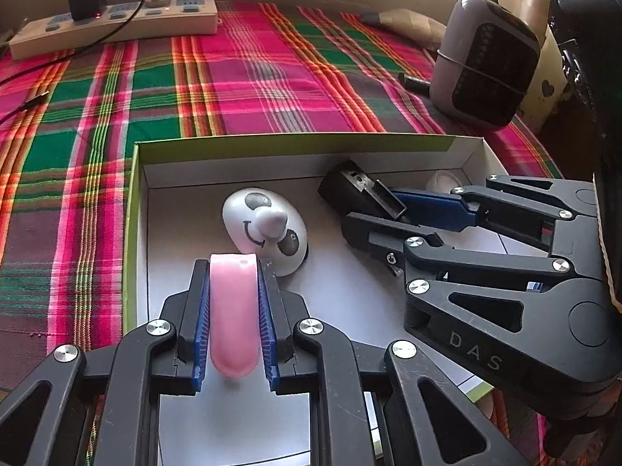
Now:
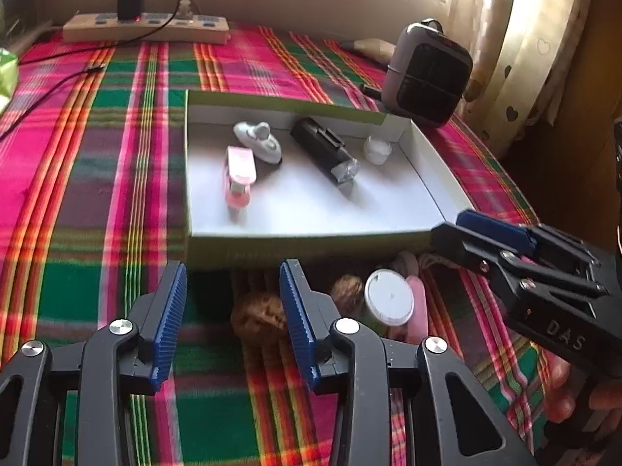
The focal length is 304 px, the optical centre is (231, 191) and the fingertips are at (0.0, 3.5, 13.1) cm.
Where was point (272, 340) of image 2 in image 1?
out of view
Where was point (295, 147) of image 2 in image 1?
[329, 215]
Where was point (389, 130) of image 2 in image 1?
[454, 155]
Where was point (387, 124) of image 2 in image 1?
[454, 149]
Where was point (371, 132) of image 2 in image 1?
[432, 162]
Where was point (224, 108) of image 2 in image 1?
[207, 162]
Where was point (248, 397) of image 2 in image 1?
out of view
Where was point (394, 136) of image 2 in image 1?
[459, 161]
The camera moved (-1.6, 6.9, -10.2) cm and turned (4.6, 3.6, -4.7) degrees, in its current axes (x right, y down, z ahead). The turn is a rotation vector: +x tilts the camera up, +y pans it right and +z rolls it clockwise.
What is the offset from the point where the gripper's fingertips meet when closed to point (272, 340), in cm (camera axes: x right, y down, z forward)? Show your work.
Match in image 1: out of view, so can't triangulate
Depth by eye ≈ 13.8 cm
Right of the camera ≈ 2.0 cm
Down from the camera ≈ 7.5 cm
From the fingertips = (right, down, depth) − fingertips = (2.0, 7.5, 13.8) − (0.0, 3.5, 13.1) = (2.0, 4.0, 0.7) cm
Between the fingers? no
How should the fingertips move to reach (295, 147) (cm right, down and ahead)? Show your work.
Match in image 1: (329, 215)
Lens distortion: small
With the camera's turn undone = (329, 215) rotated by (-4.6, -3.6, 4.7) degrees = (306, 246)
Disparity in y = 246 − 147 = 99 px
Pixels from centre = 246 − 191 = 55 px
Depth = (focal length × move down − pixels from centre × move ahead) / disparity = (304 × 6.9 − 55 × (-10.2)) / 99 = (2097.6 − (-561)) / 99 = 2658.6 / 99 = 26.9 cm
Right of the camera ≈ 5.8 cm
Down from the camera ≈ -4.0 cm
From the fingertips = (right, down, depth) − fingertips = (5.8, -4.0, 26.9) − (0.0, 3.5, 13.1) = (5.8, -7.5, 13.8) cm
Between the fingers? no
